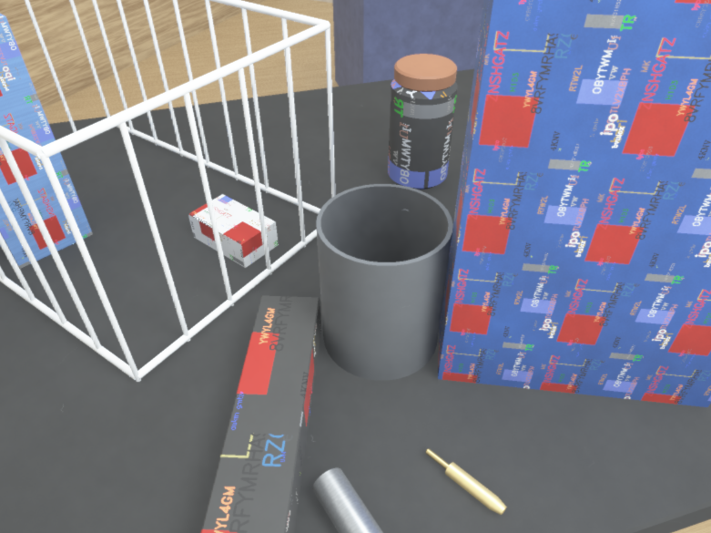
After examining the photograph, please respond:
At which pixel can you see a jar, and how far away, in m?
[421, 119], 0.543 m

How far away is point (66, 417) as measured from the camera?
0.390 meters

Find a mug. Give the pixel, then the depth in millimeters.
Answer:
(382, 298), 357 millimeters

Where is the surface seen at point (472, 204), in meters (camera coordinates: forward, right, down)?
(0.309, 0.064, -0.034)

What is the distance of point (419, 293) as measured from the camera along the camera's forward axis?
1.188 feet

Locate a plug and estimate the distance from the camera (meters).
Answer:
(470, 484), 0.343 meters

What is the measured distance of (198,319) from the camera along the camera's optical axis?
460mm

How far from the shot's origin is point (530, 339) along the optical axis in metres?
0.372

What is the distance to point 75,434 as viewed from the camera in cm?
38.0

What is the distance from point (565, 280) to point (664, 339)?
3.26 inches

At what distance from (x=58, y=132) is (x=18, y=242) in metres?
0.266

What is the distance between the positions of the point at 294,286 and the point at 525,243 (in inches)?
8.98

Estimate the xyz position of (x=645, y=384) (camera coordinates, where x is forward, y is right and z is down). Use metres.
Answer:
(0.385, 0.200, 0.081)

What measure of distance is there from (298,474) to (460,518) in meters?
0.101

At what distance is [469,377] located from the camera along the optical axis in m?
0.406

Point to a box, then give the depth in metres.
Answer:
(234,230), 0.504 metres

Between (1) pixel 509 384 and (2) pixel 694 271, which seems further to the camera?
(1) pixel 509 384

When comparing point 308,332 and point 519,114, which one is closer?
point 519,114

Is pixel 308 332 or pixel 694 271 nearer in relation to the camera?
pixel 694 271

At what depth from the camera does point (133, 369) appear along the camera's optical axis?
40.4 cm

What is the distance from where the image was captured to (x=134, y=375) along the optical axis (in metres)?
0.409
